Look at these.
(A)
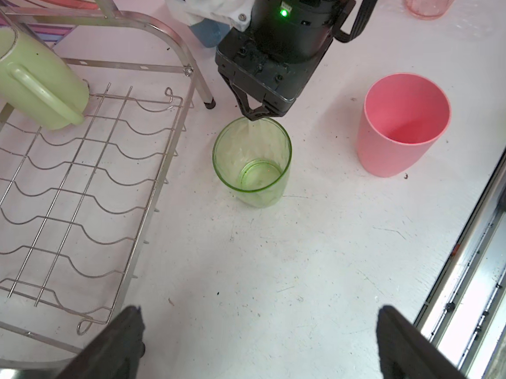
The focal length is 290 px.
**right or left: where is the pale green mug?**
left

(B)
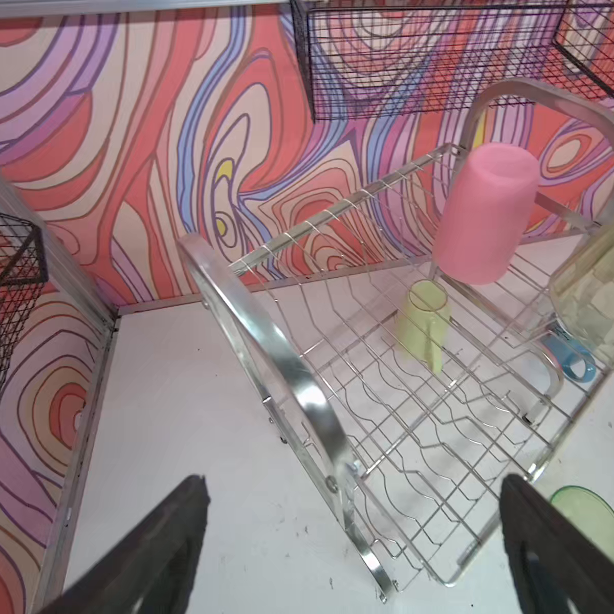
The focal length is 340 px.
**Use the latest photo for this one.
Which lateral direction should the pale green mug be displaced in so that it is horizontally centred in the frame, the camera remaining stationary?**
left

